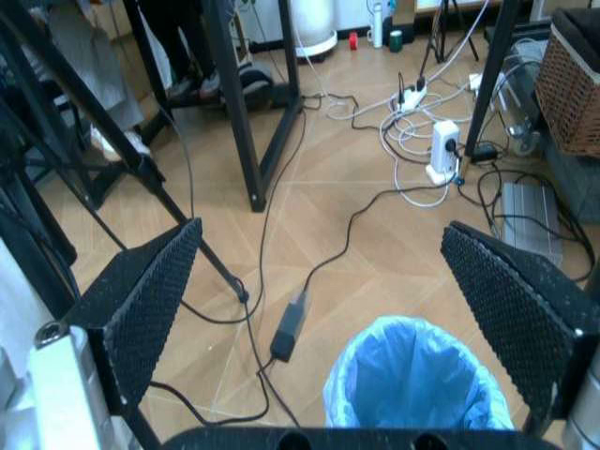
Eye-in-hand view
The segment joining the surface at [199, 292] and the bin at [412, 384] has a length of 71.3 centimeters.
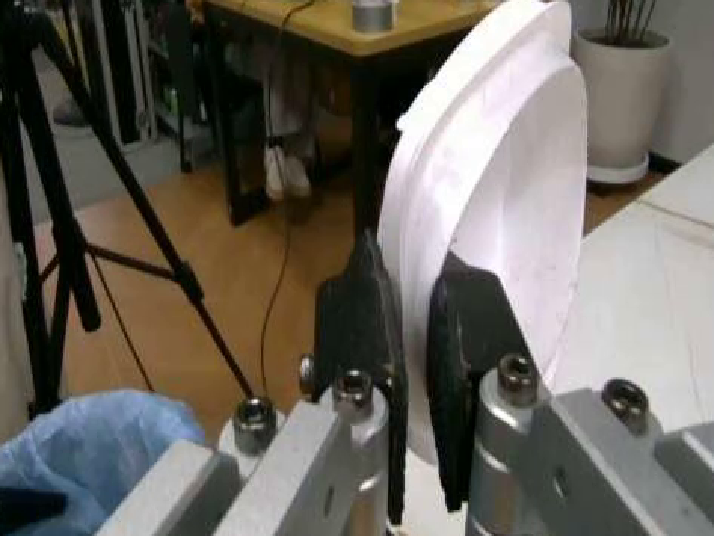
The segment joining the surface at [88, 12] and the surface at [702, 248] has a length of 280.1 centimeters.
